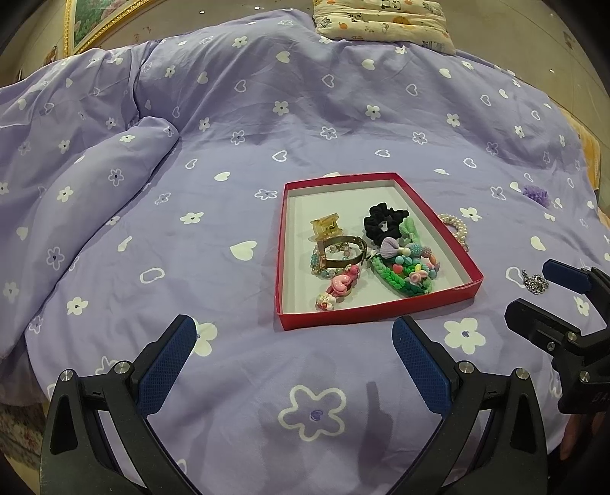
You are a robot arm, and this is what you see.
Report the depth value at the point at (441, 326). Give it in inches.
6.6
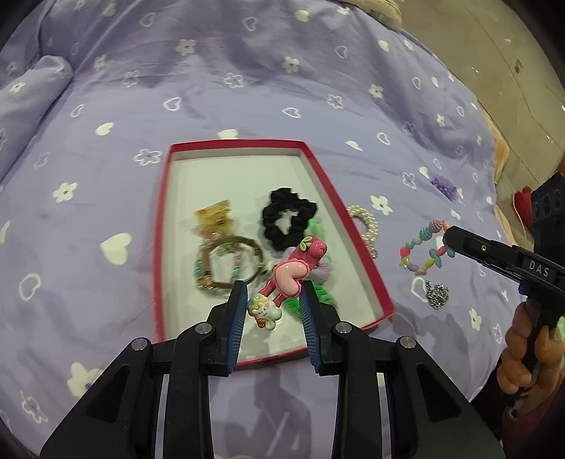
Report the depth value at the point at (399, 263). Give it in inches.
10.2
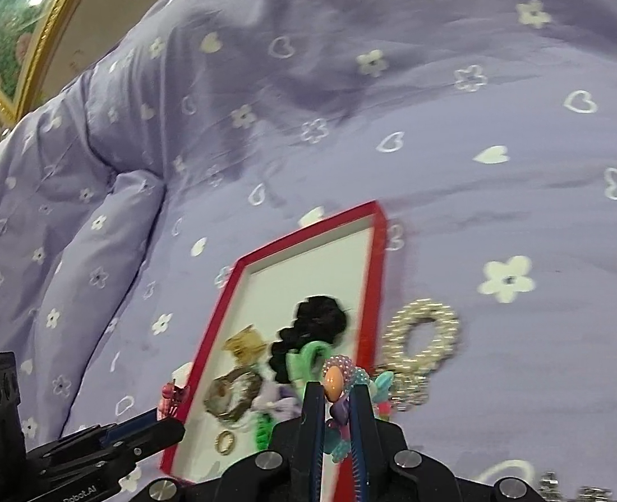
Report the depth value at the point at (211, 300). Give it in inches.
18.4
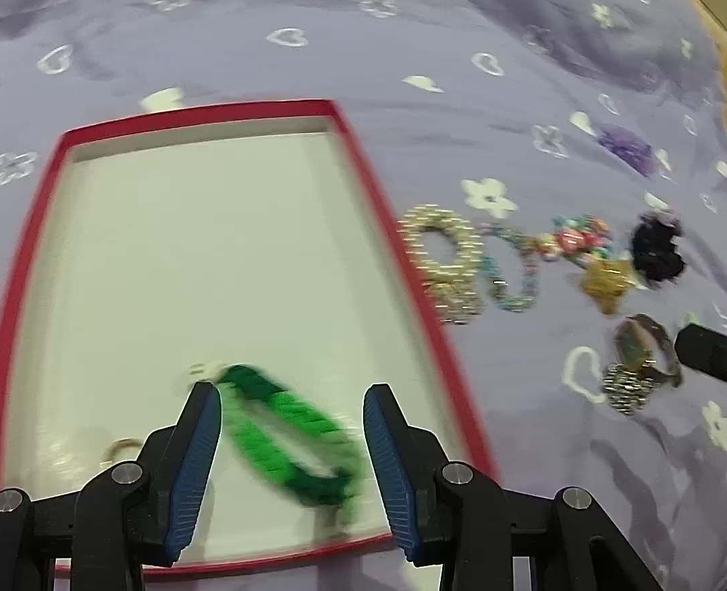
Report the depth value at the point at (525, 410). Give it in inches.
8.0
